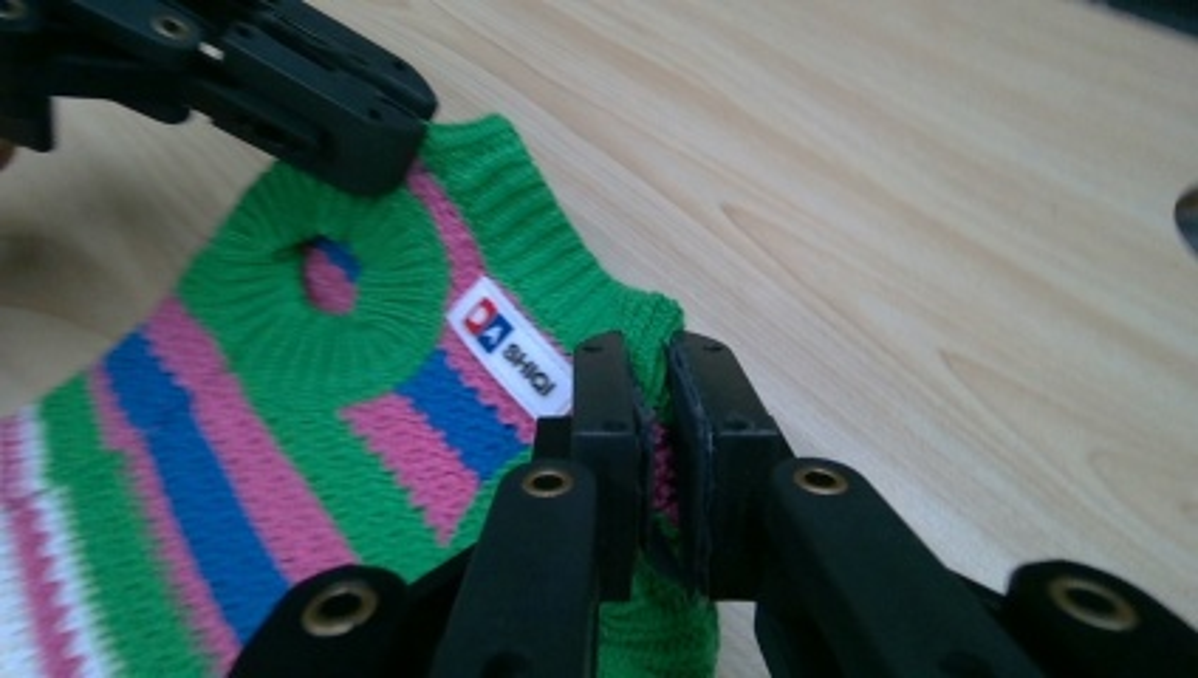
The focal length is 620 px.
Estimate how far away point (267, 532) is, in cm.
12.2
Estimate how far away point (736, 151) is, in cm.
20.8
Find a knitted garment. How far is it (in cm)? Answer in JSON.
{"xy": [289, 439], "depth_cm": 14.1}
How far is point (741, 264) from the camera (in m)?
0.18
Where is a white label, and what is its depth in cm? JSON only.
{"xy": [495, 331], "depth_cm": 14.4}
